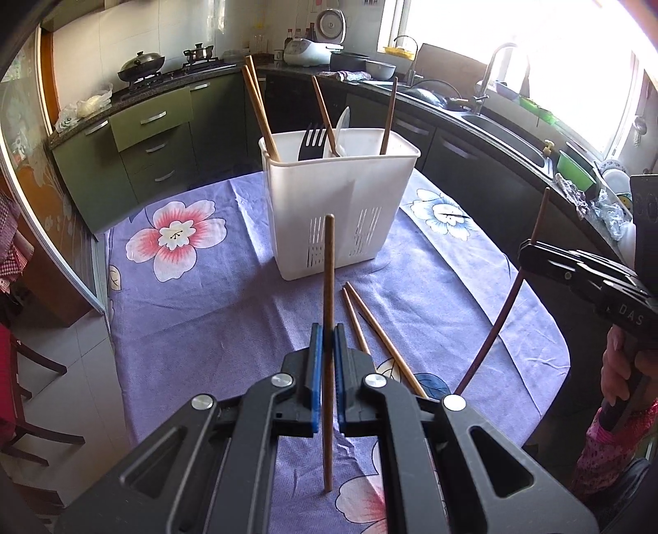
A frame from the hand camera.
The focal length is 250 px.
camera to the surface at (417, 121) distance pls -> 693 mm
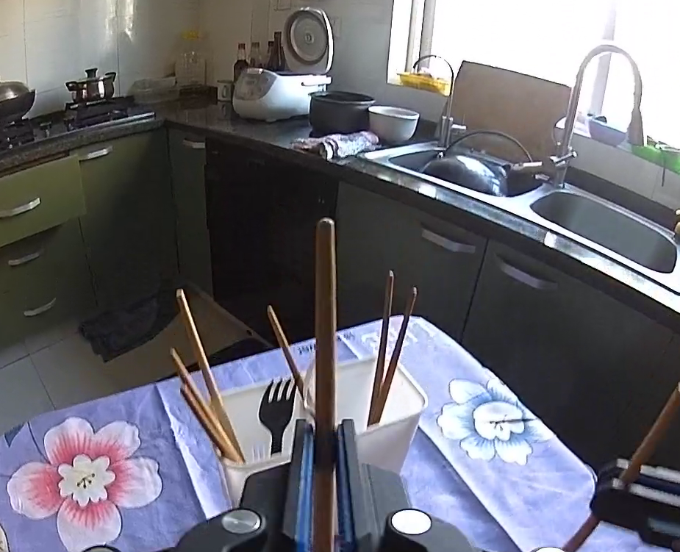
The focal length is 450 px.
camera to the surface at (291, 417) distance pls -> 317 mm
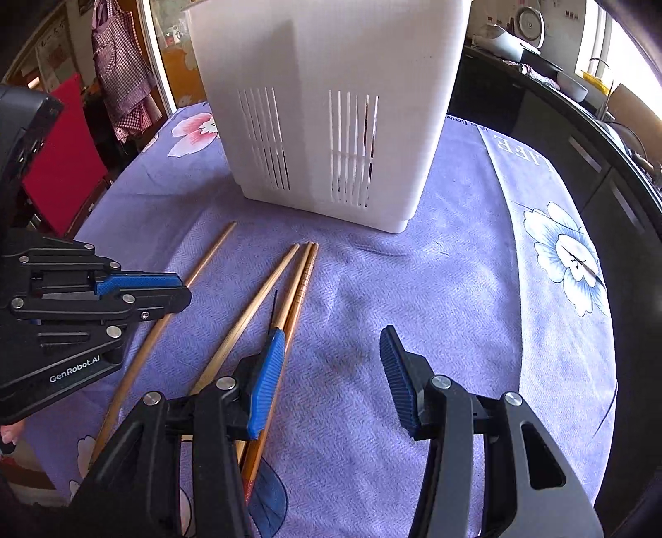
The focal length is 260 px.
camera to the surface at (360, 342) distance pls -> 134 mm
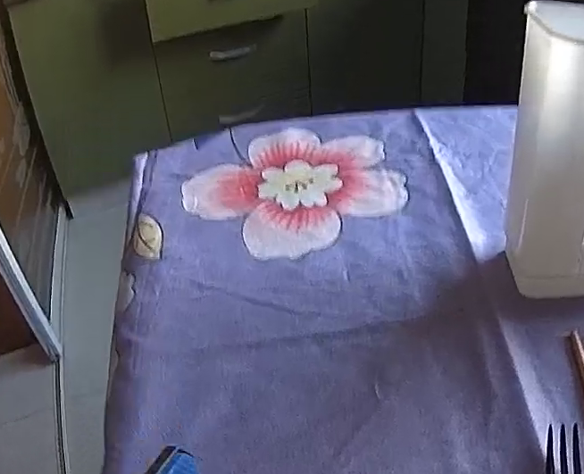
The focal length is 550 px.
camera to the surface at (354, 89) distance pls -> 1818 mm
